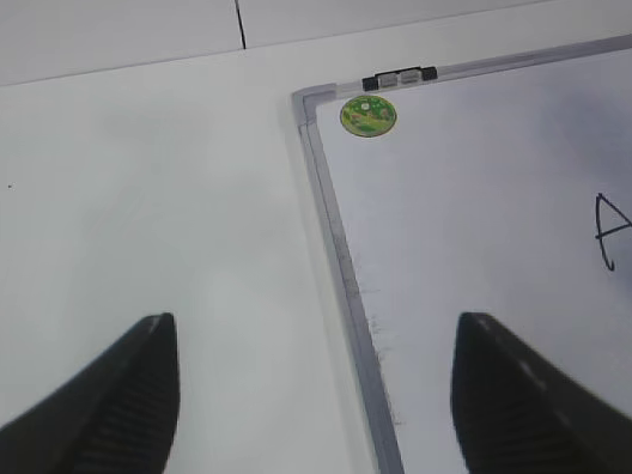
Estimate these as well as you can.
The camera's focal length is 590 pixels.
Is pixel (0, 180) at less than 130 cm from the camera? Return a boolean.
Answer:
True
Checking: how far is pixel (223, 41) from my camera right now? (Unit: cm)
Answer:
61.4
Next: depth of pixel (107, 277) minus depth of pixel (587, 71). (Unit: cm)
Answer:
-8.6
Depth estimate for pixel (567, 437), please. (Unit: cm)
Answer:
7.7
